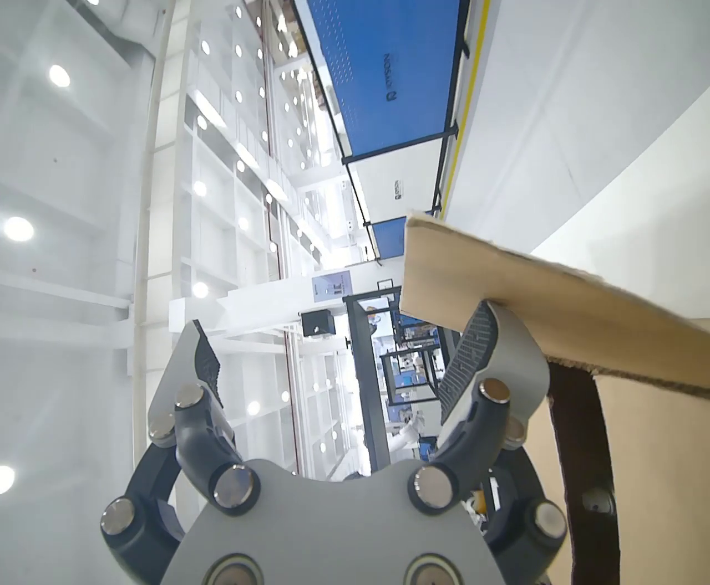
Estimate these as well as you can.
Q: If you stretched a string from point (426, 135) straight to point (366, 143), how long would it be?
A: 63cm
Q: At what distance from the camera does point (50, 220) appear?
A: 265cm
Q: Relative to point (219, 465), how far back does point (366, 143) sit?
A: 261cm
Q: Point (237, 486) or point (452, 75): which one is nearer the camera?
A: Point (237, 486)
Q: point (426, 135) further than 440cm from cam
A: Nope
Q: Straight-line distance, point (219, 465) to point (455, 80)?
A: 293cm
Q: Estimate how far from the lens point (455, 80) is.
A: 210cm
